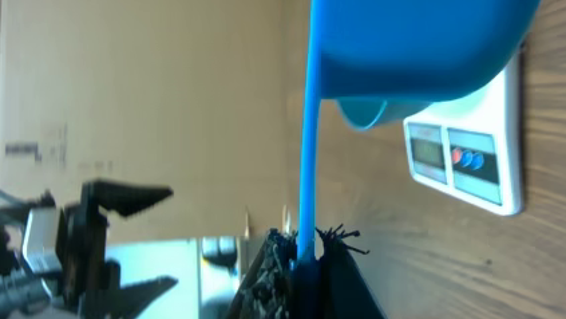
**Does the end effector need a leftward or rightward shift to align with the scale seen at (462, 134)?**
Right.

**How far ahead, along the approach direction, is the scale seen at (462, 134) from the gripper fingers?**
24.6 centimeters.

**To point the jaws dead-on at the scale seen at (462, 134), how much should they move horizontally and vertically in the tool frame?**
Right: 11.9 centimeters, then down: 10.5 centimeters.

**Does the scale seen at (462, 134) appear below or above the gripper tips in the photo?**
Above.

